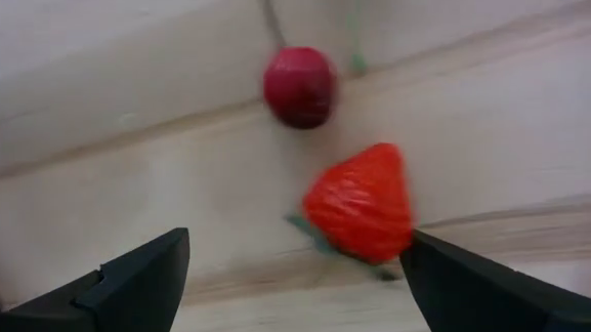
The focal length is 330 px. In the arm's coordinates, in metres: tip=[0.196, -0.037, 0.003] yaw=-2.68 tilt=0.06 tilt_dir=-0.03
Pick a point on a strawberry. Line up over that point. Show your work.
Strawberry: at (355, 202)
Where the gripper would land: (295, 227)
Offset right in the image ≈ 0.015 m
Offset up in the image ≈ 0.021 m
Image right, in the arm's axes = (cos(yaw), sin(yaw)) = (cos(-2.68), sin(-2.68)) = (-0.895, -0.445)
Image up, in the arm's axes = (-sin(yaw), cos(yaw)) = (0.445, -0.895)
Move = offset right × image right + offset up × image up = 0.015 × (-0.895, -0.445) + 0.021 × (0.445, -0.895) = (-0.004, -0.025) m
Goal = tip + move = (0.196, -0.037) + (-0.004, -0.025) = (0.192, -0.062) m
Length of the move = √((-0.004)² + (-0.025)²) = 0.025 m
Lined up to begin with (within 0.02 m)? 0.025 ≥ 0.02, so no
